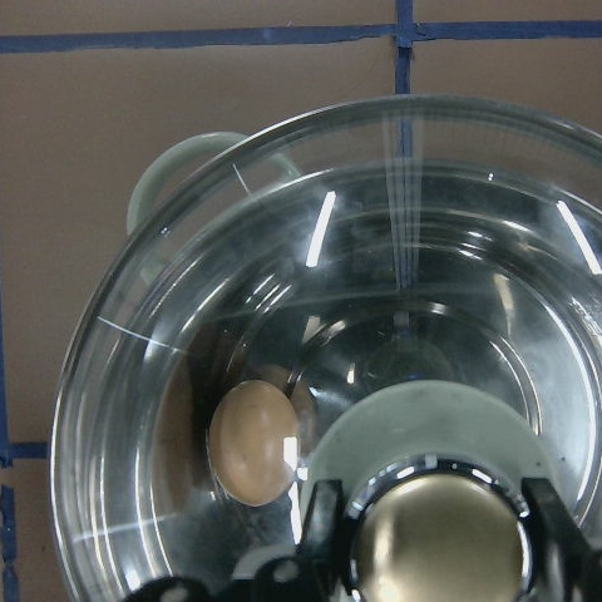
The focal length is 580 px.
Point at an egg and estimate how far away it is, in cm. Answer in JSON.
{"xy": [252, 439], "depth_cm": 26.5}
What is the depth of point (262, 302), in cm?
25.7
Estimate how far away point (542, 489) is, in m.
0.146
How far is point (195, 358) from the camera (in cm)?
23.1
